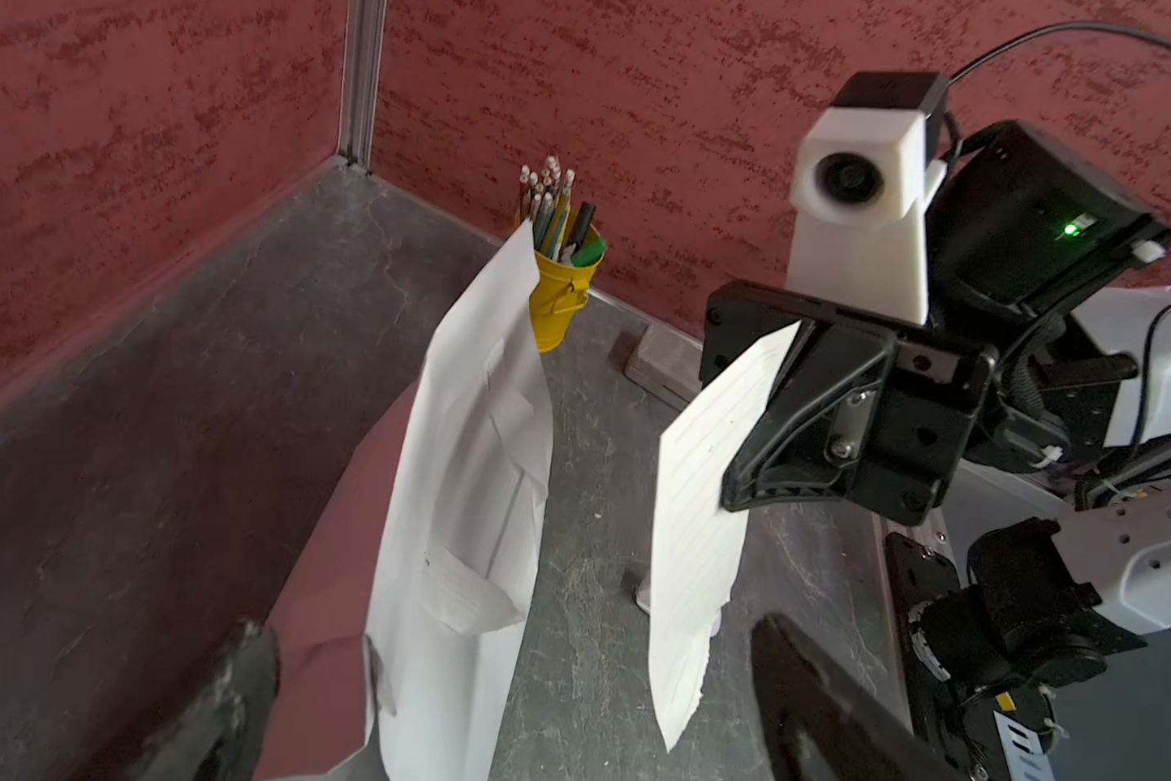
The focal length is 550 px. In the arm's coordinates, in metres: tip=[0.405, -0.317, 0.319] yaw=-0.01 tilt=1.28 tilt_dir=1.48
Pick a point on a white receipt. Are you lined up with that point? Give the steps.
White receipt: at (695, 525)
Where the gripper would land if lowered vertically: (412, 780)
Gap right in the picture ≈ 0.070 m
Gap up in the picture ≈ 0.049 m
Picture right, in the arm's axes = (cos(yaw), sin(yaw)) = (cos(-0.01), sin(-0.01)) = (1.000, -0.010)
Picture up, in the arm's axes = (-sin(yaw), cos(yaw)) = (0.010, 1.000)
Move = gap right × picture right + gap up × picture up = 0.070 × (1.000, -0.010) + 0.049 × (0.010, 1.000) = (0.070, 0.048) m
Target = tip + move = (0.405, -0.317) + (0.070, 0.048) = (0.475, -0.269) m
Distance to move = √(0.070² + 0.048²) = 0.085 m
Lined up (within 0.02 m)? 0.085 ≥ 0.02, so no
